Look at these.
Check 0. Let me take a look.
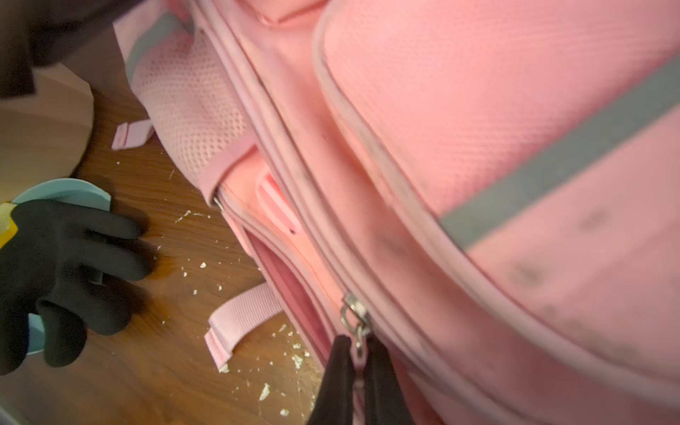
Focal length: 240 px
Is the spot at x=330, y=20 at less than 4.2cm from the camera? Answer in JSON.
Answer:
{"result": false}
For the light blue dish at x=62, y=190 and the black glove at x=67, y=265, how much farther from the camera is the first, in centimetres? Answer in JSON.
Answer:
{"result_cm": 3.5}
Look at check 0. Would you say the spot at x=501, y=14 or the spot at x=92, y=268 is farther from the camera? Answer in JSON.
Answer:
{"result": "spot at x=92, y=268"}
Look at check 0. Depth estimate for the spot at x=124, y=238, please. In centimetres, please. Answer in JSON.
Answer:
{"result_cm": 22.4}
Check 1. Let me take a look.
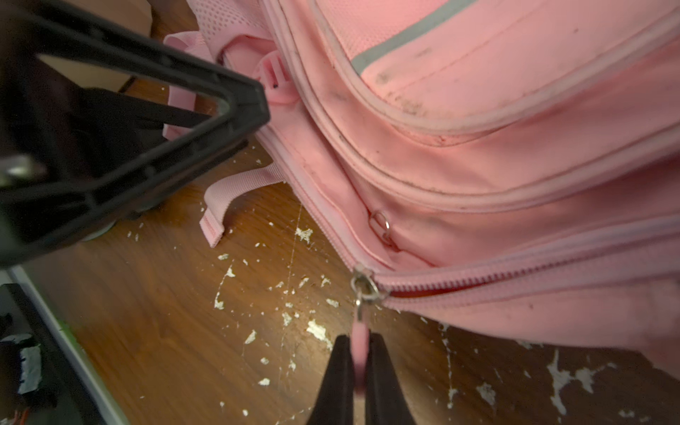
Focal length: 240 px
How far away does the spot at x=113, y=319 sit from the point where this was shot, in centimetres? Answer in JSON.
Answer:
{"result_cm": 22.2}
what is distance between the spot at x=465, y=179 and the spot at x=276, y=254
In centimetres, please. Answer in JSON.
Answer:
{"result_cm": 14.6}
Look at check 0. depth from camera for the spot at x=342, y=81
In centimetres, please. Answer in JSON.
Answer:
{"result_cm": 7.6}
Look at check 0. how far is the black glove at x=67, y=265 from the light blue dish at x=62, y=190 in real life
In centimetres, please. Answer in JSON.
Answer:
{"result_cm": 8.5}
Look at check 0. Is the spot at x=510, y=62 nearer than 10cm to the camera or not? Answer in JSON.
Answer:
{"result": true}
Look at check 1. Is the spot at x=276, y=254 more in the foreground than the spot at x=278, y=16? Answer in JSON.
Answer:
{"result": false}
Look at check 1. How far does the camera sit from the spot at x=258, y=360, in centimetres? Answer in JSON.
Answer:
{"result_cm": 17.6}
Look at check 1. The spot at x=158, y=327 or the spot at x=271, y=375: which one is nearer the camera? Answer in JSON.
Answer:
{"result": "spot at x=271, y=375"}
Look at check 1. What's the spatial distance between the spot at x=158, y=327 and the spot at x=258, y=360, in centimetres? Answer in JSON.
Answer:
{"result_cm": 10.2}
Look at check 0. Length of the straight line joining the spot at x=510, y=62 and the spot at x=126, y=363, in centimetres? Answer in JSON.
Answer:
{"result_cm": 32.3}
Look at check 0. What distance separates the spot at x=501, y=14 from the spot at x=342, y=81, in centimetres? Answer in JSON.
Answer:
{"result_cm": 4.6}
